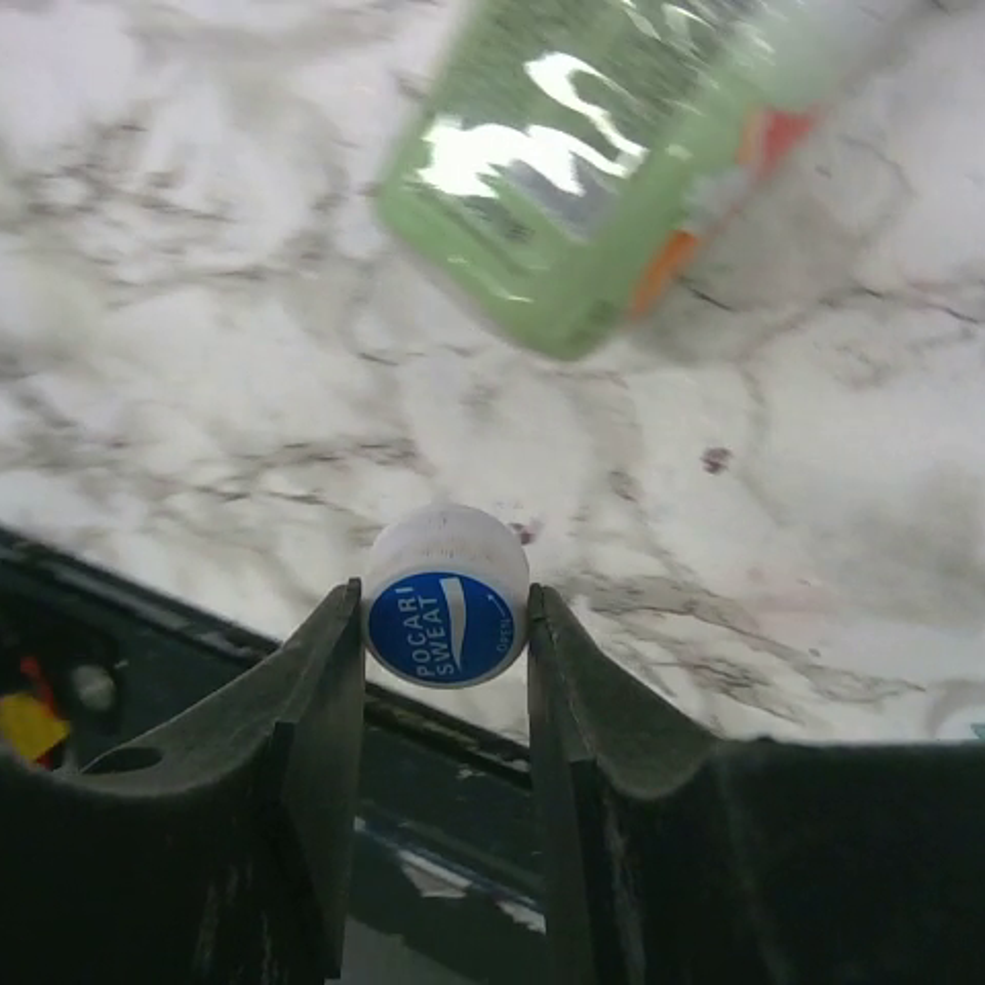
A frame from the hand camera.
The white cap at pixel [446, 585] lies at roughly 5 in from the camera.
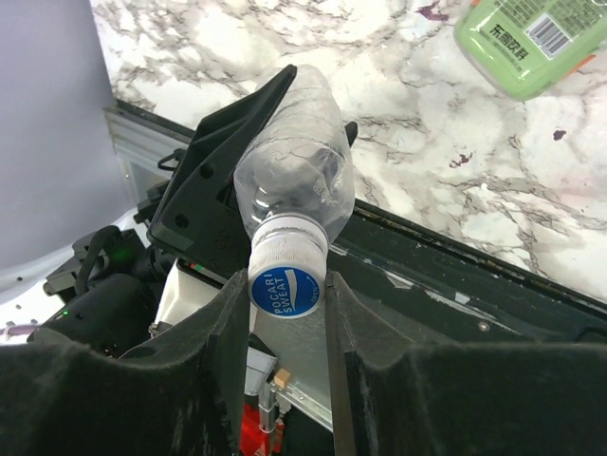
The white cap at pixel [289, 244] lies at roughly 5 in from the camera.
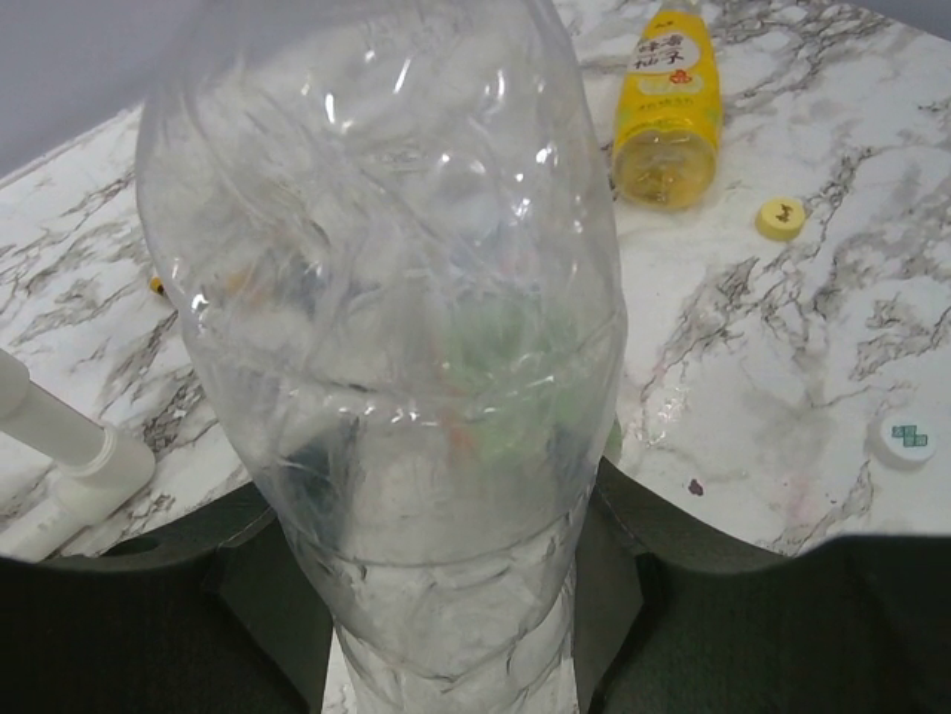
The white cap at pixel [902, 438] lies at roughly 12 in from the camera.
